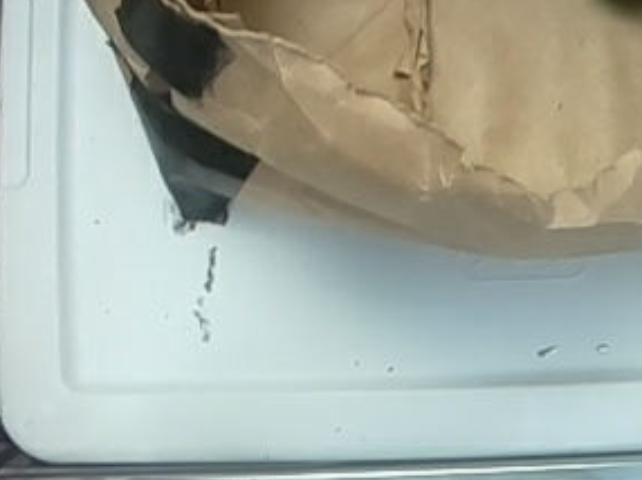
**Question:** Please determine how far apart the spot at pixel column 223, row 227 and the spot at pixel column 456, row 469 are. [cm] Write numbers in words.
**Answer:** Fourteen centimetres.

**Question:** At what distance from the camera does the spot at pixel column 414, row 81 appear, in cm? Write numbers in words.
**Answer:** Twenty-eight centimetres.

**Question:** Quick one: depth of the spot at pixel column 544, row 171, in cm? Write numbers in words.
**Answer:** Twenty-eight centimetres.

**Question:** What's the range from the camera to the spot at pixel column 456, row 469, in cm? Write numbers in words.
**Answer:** Twenty-nine centimetres.

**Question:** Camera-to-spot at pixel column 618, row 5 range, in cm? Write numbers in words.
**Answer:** Twenty-eight centimetres.

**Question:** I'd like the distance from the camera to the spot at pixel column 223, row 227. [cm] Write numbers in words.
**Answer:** Thirty-one centimetres.

